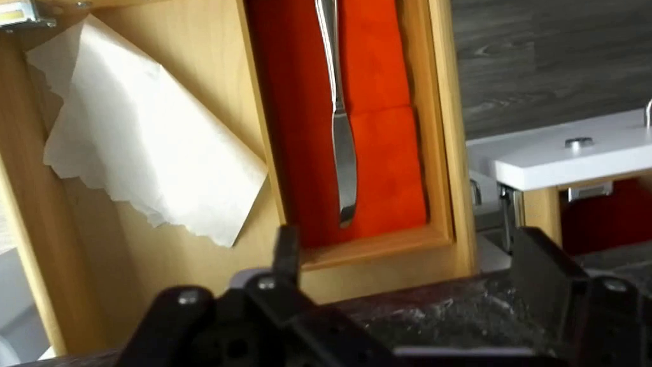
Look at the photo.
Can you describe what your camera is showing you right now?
I'm looking down into a light wooden drawer with a divided section. A metal table knife lies on a bright red-orange lining in one section, and a piece of white paper with a ragged edge lies in the other. My dark gripper is in the foreground, and there is a white-fronted drawer to the right and a dark grey wood-look surface behind.

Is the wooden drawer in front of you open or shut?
Open

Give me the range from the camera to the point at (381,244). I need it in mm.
446 millimeters.

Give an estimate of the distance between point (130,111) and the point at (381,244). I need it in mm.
265 millimeters.

